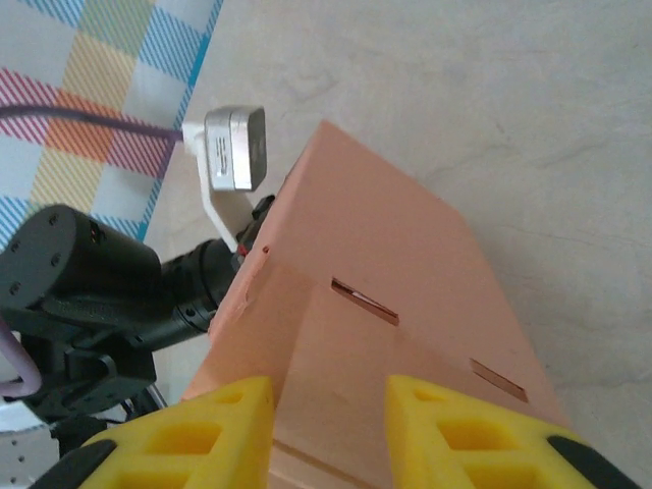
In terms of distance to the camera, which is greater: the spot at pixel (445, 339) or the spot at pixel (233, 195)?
The spot at pixel (233, 195) is farther.
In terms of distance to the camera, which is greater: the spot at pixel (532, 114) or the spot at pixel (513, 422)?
The spot at pixel (532, 114) is farther.
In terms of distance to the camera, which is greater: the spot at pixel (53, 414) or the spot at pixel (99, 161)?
The spot at pixel (99, 161) is farther.
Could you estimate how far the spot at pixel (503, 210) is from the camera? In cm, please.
About 28.5 cm from the camera.
